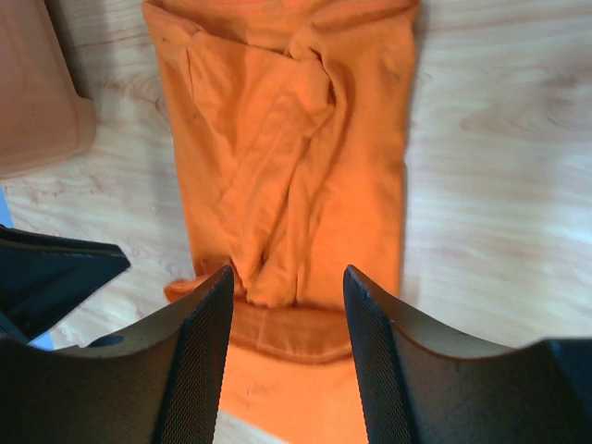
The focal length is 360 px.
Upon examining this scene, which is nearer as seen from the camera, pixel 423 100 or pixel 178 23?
pixel 423 100

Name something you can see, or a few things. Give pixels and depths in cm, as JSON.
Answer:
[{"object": "orange hem", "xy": [370, 139], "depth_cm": 22.1}]

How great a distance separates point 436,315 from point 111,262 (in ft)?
0.775

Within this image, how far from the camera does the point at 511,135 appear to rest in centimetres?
19.4

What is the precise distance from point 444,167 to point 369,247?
0.071 m

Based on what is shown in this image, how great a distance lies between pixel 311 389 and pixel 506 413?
0.304m

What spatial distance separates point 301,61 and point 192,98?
0.327 ft

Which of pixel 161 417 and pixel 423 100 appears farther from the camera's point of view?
pixel 423 100

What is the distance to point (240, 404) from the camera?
37.3 centimetres

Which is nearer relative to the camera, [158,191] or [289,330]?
[289,330]

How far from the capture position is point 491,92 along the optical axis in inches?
7.56

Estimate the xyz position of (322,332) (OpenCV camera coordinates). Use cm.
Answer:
(2.3, 8.5, 27.1)

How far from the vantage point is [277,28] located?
9.35 inches

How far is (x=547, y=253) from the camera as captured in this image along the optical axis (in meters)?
0.203

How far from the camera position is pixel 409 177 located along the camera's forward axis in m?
0.230

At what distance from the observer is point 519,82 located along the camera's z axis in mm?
184

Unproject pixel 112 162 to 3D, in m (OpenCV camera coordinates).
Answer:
(-0.198, -0.064, 0.392)

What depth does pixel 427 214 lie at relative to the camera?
9.11 inches
